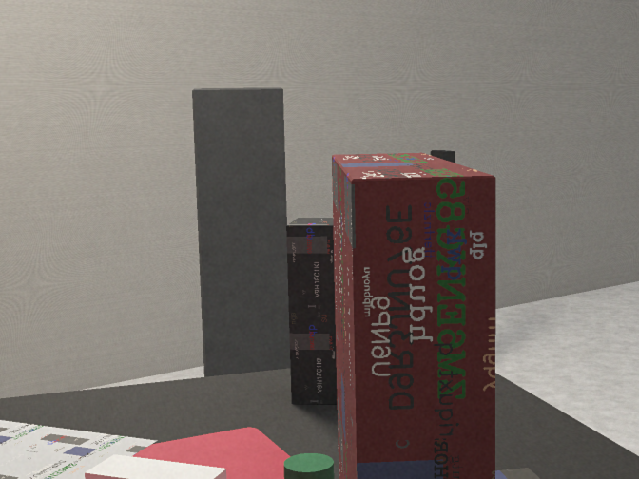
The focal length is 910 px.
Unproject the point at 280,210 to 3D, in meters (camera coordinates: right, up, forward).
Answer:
(-0.098, 0.072, 2.279)

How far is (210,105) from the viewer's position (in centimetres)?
220.0

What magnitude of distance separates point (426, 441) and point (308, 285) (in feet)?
1.973

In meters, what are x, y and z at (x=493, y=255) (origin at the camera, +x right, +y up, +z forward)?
(0.067, -0.006, 0.350)

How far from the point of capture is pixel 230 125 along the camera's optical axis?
7.281ft

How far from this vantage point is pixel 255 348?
2307mm

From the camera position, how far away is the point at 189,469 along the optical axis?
72.8cm

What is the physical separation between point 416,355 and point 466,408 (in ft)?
0.097

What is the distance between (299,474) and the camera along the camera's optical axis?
27.89 inches

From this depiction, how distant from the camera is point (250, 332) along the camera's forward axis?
7.540ft

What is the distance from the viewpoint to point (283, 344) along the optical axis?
2.326m

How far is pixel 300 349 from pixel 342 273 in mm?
540

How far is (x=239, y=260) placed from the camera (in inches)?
89.26

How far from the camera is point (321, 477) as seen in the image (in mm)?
710

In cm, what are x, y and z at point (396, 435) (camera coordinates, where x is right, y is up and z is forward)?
(3.0, -7.7, 35.9)

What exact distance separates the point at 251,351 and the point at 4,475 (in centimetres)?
150.4
